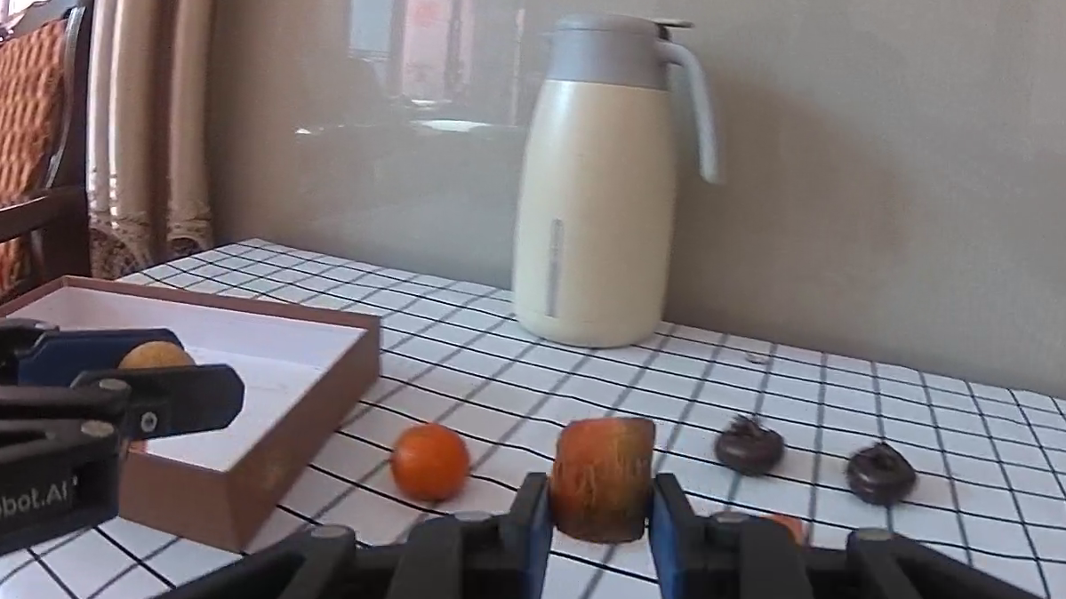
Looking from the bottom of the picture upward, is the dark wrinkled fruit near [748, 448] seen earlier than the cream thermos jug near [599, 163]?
Yes

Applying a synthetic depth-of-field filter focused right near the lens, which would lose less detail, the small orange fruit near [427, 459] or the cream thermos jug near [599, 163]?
The small orange fruit

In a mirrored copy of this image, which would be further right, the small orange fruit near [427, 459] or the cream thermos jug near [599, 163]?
The small orange fruit

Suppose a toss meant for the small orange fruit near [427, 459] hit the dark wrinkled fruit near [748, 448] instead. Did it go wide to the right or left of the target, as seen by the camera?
Right

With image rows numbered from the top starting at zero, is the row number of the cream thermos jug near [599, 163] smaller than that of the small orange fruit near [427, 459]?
Yes

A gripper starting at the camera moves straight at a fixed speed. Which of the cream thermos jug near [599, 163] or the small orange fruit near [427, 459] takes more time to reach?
The cream thermos jug

